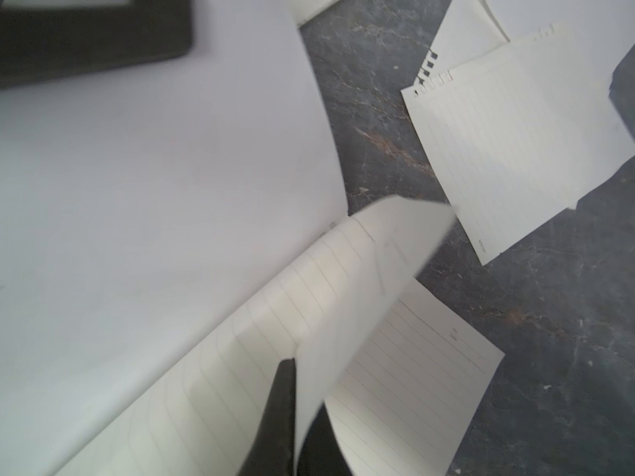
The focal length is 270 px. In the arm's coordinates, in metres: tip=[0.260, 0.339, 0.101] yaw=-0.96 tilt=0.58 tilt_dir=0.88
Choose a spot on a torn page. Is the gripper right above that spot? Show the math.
Torn page: at (518, 147)
Going straight down, the gripper lands at: (319, 322)
Error right in the picture ~ 0.128 m
Error up in the picture ~ 0.109 m
Picture right, in the arm's axes = (cos(yaw), sin(yaw)) = (cos(-0.96), sin(-0.96)) = (0.574, -0.819)
Picture up, in the arm's axes = (-sin(yaw), cos(yaw)) = (0.819, 0.574)
Move = error right * picture right + error up * picture up = 0.128 * (0.574, -0.819) + 0.109 * (0.819, 0.574) = (0.163, -0.042) m
New position = tip + move = (0.260, 0.339) + (0.163, -0.042) = (0.423, 0.297) m
Length of the move = sqrt(0.163**2 + (-0.042)**2) = 0.168 m
Lined up (within 0.02 m)? 0.168 >= 0.02, so no
